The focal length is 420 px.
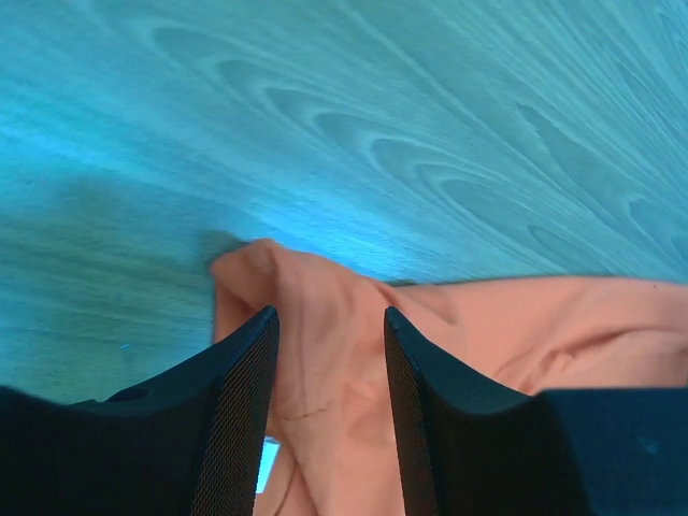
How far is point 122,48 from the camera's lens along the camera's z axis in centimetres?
16.1

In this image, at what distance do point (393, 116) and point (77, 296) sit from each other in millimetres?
177

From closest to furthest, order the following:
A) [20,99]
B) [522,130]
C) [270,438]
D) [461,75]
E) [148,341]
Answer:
1. [20,99]
2. [148,341]
3. [270,438]
4. [461,75]
5. [522,130]

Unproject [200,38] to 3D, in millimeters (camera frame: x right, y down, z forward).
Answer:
(-62, -95, 176)

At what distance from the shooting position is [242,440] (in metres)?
0.10

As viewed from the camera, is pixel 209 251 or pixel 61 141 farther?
pixel 209 251

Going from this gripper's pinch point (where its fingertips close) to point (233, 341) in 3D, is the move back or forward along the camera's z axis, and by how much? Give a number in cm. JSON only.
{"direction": "back", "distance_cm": 4.0}

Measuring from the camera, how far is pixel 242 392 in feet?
0.33

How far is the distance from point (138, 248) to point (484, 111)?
0.729 feet

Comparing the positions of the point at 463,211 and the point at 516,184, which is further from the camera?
the point at 516,184

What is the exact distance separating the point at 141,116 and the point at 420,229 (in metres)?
0.16

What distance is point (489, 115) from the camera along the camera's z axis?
275mm

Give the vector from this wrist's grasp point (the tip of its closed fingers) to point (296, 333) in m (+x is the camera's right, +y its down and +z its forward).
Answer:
(-0.016, 0.013, 0.039)

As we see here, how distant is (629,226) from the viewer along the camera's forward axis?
0.40 meters

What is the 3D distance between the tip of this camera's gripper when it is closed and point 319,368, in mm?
58

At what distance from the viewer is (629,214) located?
39.5 centimetres

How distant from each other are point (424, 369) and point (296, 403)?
124 millimetres

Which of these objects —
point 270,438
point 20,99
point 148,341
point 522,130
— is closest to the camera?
point 20,99

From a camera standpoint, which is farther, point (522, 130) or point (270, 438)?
point (522, 130)

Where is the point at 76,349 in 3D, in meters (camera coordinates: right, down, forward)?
(-0.107, 0.034, 0.165)

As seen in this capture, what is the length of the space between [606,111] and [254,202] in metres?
0.32

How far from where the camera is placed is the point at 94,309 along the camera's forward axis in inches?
6.56

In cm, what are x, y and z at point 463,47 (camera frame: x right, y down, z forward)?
(7.2, -13.2, 25.6)

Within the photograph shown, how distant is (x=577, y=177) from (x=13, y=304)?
37.3 cm

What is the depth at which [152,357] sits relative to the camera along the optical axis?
181 mm

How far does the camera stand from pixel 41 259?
0.16 m

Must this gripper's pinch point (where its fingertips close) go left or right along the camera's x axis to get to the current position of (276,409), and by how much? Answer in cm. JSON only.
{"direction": "left", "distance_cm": 2.7}
